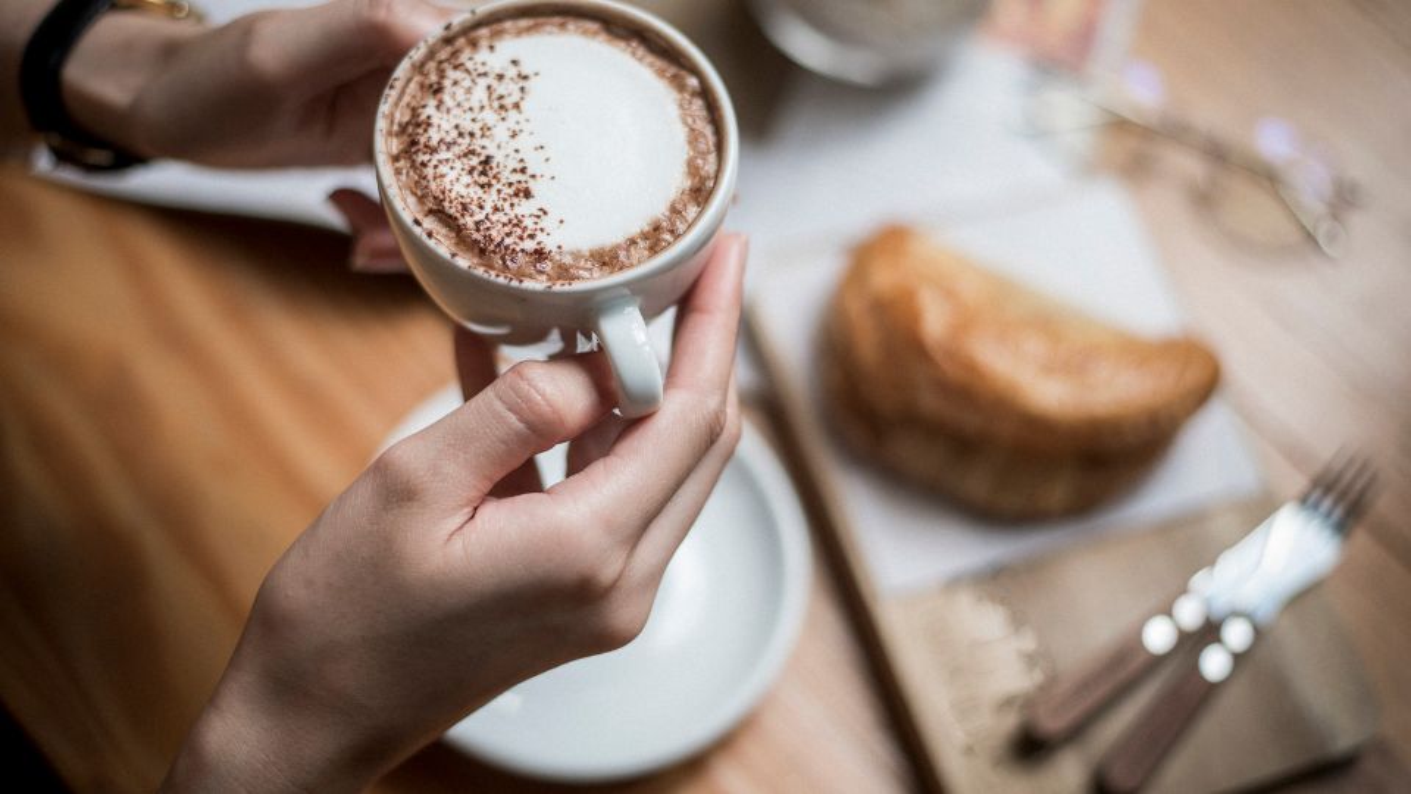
The estimated depth of the eyeglasses from the camera is 598 mm.
Subtracting the depth of the spot at (465, 208) from that of the baked pastry at pixel (997, 383) gives 135 mm.
The white saucer and the spot at (1223, 36) differ in depth, and the closer of them is the white saucer.
From where the picture was taken, the spot at (193, 112) is about 430 mm away.
